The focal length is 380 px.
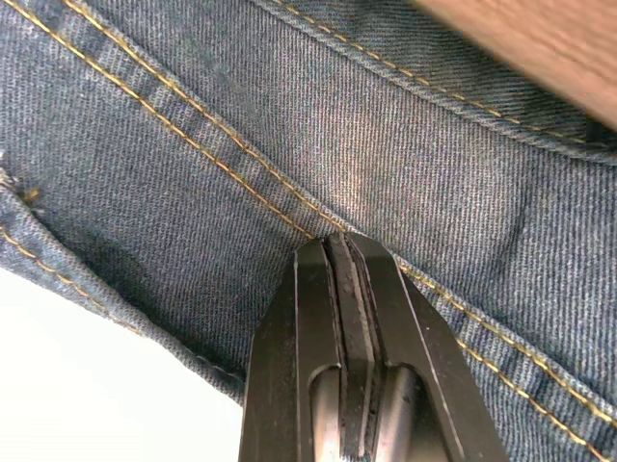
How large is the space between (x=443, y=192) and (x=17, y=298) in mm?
108

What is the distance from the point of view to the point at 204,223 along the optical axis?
9.2 centimetres

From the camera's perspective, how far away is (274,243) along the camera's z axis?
0.09 meters

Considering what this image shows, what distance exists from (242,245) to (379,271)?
36 mm

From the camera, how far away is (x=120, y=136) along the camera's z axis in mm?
89

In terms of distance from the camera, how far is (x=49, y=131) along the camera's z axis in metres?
0.09

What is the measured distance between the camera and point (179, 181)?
0.300 feet

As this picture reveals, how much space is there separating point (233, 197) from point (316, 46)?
0.04 m

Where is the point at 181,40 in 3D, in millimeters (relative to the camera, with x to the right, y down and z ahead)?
(-30, -44, 88)

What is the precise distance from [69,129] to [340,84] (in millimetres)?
65

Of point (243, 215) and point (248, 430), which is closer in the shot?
point (248, 430)

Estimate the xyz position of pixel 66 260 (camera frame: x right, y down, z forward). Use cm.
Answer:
(-5.6, 0.7, 8.6)

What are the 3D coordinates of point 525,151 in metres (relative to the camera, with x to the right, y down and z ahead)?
(0.051, -0.018, 0.090)

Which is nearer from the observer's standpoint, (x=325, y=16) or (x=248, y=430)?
(x=248, y=430)

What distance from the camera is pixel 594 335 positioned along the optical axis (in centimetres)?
8.4

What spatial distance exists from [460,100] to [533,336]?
0.06 metres

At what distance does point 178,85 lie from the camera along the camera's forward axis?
8.9 centimetres

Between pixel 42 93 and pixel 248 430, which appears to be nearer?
pixel 248 430

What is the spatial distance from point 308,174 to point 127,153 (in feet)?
0.14

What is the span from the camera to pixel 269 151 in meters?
0.09

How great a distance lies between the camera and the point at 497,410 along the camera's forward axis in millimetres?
85
